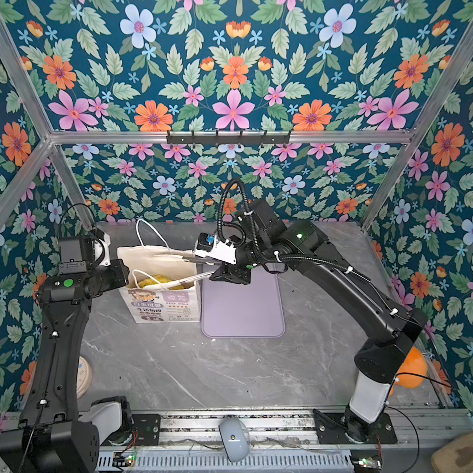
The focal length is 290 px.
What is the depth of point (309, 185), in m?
1.126
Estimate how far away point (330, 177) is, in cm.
109.1
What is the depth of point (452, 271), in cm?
83.0
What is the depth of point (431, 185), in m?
0.898
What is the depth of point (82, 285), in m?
0.512
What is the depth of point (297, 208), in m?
1.213
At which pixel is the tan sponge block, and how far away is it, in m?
(467, 452), 0.694 m
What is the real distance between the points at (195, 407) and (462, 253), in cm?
85.5
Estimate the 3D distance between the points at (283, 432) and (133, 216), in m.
0.955
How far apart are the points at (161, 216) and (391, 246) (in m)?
0.926
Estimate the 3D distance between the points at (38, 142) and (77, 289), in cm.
67.8
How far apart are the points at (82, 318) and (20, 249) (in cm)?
52.4
